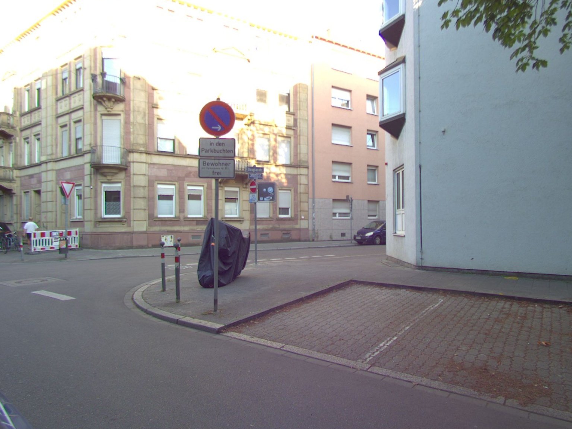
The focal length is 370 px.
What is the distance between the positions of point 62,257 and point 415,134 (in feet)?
52.3

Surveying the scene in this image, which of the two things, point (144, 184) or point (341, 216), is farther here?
point (341, 216)

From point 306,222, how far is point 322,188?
2.81 m

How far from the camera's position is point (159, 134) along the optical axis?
21093 mm

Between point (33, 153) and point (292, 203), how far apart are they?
56.6ft

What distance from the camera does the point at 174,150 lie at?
70.2ft

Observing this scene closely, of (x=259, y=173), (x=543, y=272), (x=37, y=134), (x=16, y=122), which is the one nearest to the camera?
(x=543, y=272)

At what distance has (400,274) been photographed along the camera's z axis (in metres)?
9.19

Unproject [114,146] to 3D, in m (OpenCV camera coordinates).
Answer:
(-9.10, -3.54, 20.07)

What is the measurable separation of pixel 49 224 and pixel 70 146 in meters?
4.95

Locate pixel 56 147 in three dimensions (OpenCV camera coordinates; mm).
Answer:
(-13814, -3965, 22757)

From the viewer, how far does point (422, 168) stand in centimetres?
986

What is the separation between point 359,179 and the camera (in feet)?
93.8

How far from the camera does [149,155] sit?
20.7 m

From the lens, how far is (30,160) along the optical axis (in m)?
25.0

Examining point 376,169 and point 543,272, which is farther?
point 376,169

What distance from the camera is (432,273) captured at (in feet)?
30.9

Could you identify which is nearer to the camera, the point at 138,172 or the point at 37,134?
the point at 138,172

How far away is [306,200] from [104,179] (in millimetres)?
12563

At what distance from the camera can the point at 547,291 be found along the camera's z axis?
694cm

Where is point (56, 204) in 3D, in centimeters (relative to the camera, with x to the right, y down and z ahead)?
(-1375, -55, 2263)

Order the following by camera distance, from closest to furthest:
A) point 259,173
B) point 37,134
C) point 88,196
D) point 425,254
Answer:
point 425,254 < point 259,173 < point 88,196 < point 37,134

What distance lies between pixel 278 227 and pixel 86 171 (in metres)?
11.6
